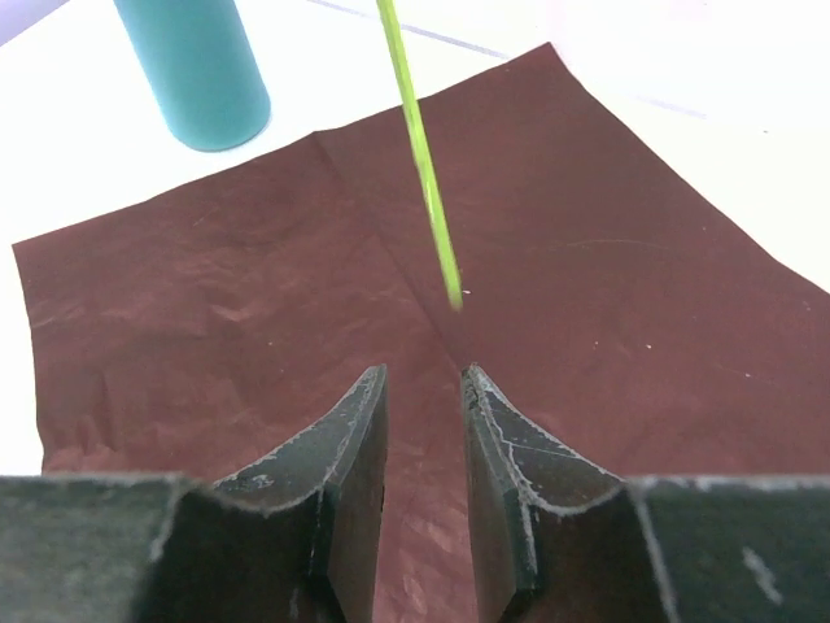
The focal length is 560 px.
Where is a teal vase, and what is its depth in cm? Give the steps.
Pixel: (189, 38)
Endpoints: (150, 83), (248, 44)
Span in pixels = sqrt((248 - 150)^2 + (83 - 44)^2) = 105 px
Physical span: about 8.8 cm
Distance = focal length * physical span / span in pixels = 560 * 8.8 / 105 = 46.9 cm
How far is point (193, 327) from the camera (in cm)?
41.7
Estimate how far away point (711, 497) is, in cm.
3.3
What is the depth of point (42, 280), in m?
0.444
